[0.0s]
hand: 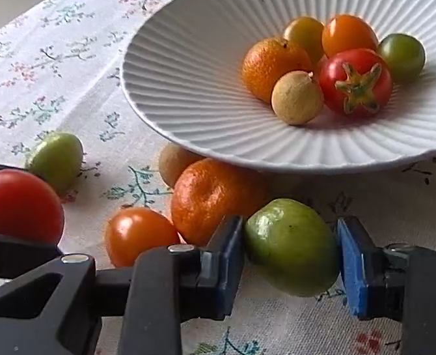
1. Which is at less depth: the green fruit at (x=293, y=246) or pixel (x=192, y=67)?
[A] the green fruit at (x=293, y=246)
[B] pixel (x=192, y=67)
A
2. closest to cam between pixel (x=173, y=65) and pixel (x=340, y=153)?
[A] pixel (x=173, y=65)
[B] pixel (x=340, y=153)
B
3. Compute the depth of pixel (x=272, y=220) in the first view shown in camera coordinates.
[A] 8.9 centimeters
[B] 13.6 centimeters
B
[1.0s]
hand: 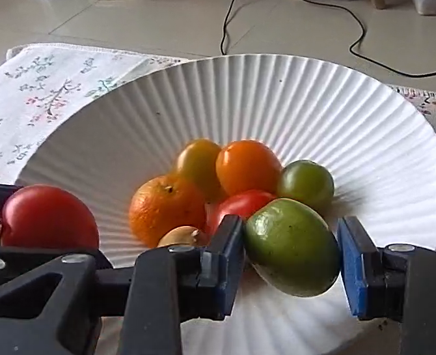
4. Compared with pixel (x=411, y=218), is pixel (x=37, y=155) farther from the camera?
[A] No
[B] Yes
B
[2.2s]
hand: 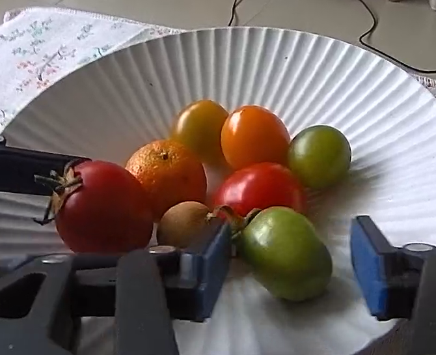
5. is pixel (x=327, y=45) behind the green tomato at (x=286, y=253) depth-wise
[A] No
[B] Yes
B
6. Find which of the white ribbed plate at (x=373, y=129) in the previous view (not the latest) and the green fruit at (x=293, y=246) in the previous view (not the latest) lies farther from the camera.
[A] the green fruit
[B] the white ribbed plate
B
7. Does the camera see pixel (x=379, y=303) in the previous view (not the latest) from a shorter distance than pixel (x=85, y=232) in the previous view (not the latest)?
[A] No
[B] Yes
B
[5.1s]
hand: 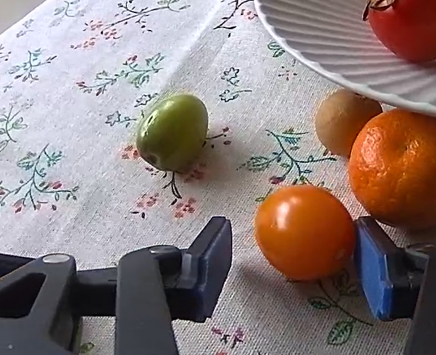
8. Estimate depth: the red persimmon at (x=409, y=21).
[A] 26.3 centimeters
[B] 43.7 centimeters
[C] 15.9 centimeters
C
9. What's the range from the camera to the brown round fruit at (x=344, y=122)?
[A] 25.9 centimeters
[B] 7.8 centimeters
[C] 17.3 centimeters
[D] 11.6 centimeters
C
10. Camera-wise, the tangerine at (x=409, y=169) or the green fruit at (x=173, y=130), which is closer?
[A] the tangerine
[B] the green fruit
A
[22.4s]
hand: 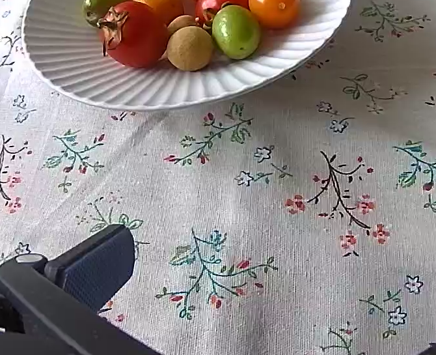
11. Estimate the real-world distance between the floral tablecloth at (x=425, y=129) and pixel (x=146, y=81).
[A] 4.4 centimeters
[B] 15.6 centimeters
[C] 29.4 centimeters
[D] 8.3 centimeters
B
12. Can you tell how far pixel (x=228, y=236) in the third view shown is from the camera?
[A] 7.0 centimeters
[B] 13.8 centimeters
B
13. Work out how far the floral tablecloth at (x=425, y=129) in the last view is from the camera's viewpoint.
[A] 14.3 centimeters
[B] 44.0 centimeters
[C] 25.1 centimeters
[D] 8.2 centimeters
C
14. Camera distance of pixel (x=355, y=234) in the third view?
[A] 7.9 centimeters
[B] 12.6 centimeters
B
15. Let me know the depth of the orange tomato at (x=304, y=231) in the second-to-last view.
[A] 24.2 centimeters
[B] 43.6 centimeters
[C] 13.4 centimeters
C
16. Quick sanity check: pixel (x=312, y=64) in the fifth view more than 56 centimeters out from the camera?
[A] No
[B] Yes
A
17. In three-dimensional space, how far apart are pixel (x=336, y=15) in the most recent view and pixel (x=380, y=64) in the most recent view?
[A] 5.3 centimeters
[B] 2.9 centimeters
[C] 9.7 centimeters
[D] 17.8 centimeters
A
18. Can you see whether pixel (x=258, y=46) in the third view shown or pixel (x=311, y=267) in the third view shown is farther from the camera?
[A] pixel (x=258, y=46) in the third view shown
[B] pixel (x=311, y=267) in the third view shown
A
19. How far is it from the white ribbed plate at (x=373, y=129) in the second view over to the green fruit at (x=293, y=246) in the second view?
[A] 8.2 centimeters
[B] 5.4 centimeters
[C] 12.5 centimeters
C
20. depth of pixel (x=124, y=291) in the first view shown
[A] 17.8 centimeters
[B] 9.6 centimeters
B
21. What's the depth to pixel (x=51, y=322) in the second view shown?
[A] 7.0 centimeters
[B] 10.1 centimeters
A
